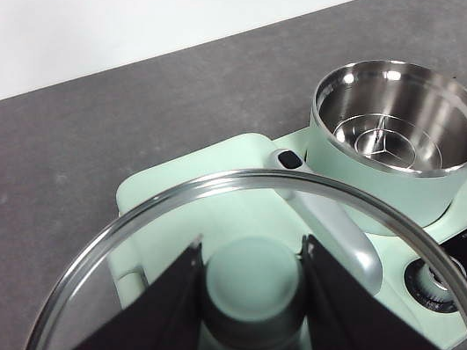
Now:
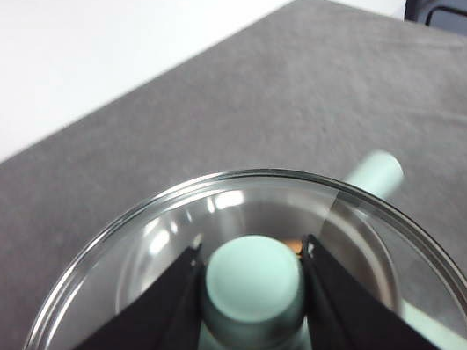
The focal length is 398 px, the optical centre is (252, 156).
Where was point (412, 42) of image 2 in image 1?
out of view
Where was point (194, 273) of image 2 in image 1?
on the gripper
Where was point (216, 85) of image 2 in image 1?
[369, 26]
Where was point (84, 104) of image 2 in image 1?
[266, 16]
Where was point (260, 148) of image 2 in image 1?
hidden
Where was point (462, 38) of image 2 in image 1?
out of view
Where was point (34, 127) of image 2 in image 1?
[230, 23]
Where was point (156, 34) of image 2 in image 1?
out of view
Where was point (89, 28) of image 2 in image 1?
out of view
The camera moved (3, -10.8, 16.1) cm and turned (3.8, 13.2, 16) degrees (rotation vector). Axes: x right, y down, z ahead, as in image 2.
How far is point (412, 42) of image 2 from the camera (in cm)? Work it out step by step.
Match in image 1: out of view, so can't triangulate
Depth ≈ 70.9 cm
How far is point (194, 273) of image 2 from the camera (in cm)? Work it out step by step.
Match in image 1: it moves with the camera, so can't triangulate
Depth ≈ 10.2 cm
